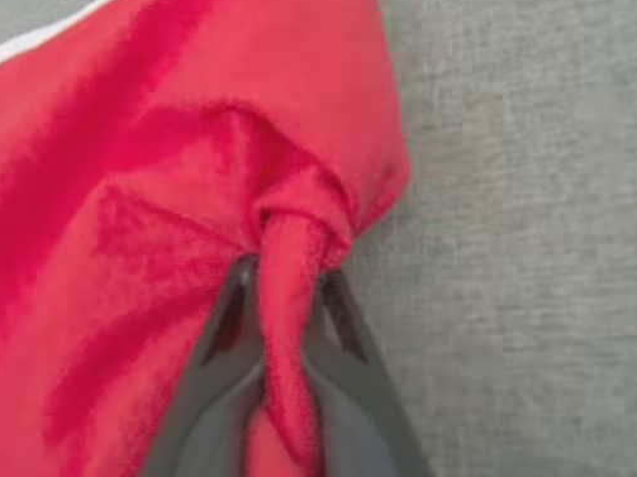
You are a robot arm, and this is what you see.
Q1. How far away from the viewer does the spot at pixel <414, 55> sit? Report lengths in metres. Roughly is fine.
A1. 0.16m

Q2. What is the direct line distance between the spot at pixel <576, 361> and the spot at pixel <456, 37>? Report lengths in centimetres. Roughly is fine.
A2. 8cm

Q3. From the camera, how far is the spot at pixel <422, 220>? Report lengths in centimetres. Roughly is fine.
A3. 14cm

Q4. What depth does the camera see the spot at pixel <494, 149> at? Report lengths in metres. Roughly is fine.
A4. 0.14m

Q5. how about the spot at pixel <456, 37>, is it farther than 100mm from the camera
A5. Yes

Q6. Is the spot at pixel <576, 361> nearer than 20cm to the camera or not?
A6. Yes

